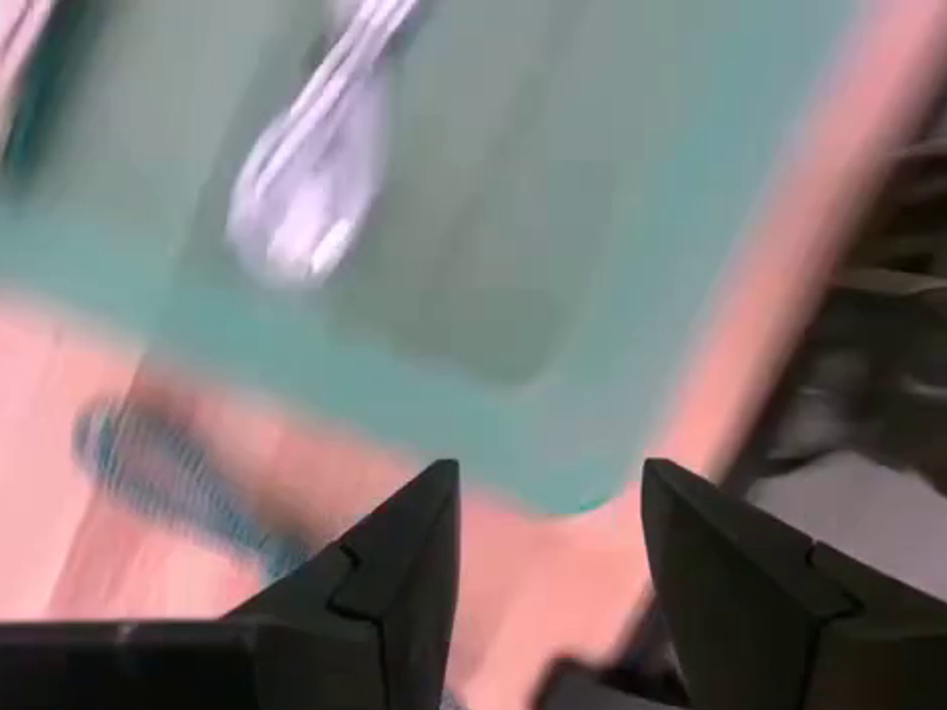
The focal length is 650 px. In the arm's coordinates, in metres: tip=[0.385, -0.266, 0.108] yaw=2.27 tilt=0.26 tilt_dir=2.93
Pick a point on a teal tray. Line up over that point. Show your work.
Teal tray: pixel (490, 341)
Going straight down, the gripper lands at: (466, 381)
Gap right in the picture ≈ 0.007 m
Gap up in the picture ≈ 0.011 m
Picture right, in the arm's axes = (cos(yaw), sin(yaw)) = (cos(2.27), sin(2.27)) = (-0.644, 0.765)
Picture up, in the arm's axes = (-sin(yaw), cos(yaw)) = (-0.765, -0.644)
Move = gap right * picture right + gap up * picture up = 0.007 * (-0.644, 0.765) + 0.011 * (-0.765, -0.644) = (-0.013, -0.002) m
Target = tip + move = (0.385, -0.266) + (-0.013, -0.002) = (0.372, -0.268) m
Length of the move = sqrt((-0.013)^2 + (-0.002)^2) = 0.013 m
Already lined up (within 0.02 m)? 0.013 < 0.02, so yes
